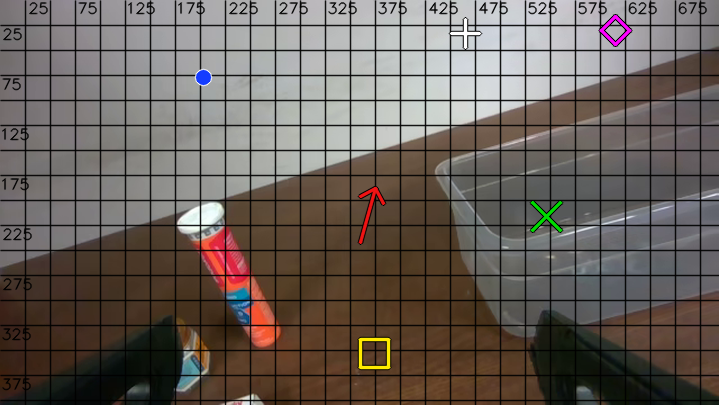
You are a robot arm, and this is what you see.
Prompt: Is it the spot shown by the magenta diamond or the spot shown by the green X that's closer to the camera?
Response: The spot shown by the green X

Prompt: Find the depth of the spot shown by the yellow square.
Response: 29.0 cm

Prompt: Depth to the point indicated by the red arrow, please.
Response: 52.3 cm

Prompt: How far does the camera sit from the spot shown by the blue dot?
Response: 54.2 cm

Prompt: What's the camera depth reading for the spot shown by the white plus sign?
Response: 57.4 cm

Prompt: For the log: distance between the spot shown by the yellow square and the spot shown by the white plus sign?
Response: 50.6 cm

